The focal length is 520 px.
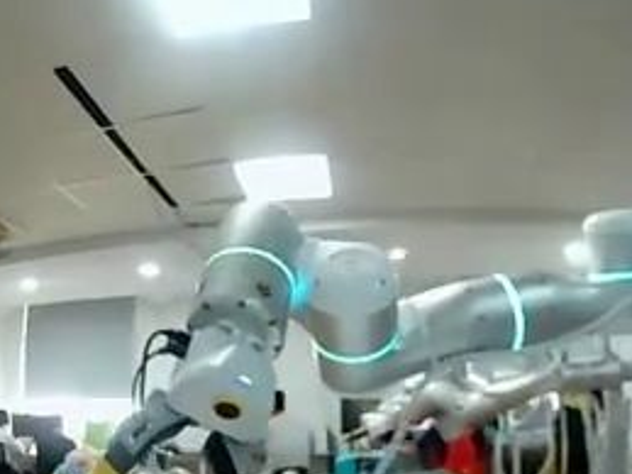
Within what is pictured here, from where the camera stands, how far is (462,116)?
2842mm

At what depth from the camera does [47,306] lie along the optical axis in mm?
4986

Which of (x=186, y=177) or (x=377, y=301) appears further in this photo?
(x=186, y=177)

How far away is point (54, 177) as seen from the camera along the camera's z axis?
311.9cm

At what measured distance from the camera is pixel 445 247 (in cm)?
461.3

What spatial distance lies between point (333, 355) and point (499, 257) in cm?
461.8

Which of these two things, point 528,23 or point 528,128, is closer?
point 528,23

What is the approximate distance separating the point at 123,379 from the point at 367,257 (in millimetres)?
4795

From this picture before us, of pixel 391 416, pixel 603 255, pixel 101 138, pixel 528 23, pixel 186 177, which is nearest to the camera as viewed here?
pixel 603 255

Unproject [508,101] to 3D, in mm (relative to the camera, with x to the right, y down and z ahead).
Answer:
(1043, -793, 2679)

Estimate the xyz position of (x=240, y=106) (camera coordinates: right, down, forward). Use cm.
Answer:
(-39.9, -70.7, 268.7)

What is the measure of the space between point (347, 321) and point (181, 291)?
4719 mm

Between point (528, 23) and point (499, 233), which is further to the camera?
point (499, 233)

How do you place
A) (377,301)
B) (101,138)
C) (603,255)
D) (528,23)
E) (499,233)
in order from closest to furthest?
(377,301) → (603,255) → (528,23) → (101,138) → (499,233)

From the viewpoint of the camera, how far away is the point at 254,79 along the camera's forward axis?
2.488 m

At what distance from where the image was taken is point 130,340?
4849 millimetres

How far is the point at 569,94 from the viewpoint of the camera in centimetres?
254.7

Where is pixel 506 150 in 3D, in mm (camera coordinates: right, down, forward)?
(1213, -603, 3182)

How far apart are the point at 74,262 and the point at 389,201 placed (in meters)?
2.810

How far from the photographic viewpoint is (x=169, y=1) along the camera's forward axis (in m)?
1.795

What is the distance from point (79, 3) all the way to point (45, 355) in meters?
4.137

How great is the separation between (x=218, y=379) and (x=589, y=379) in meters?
1.839

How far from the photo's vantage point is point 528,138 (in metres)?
3.022
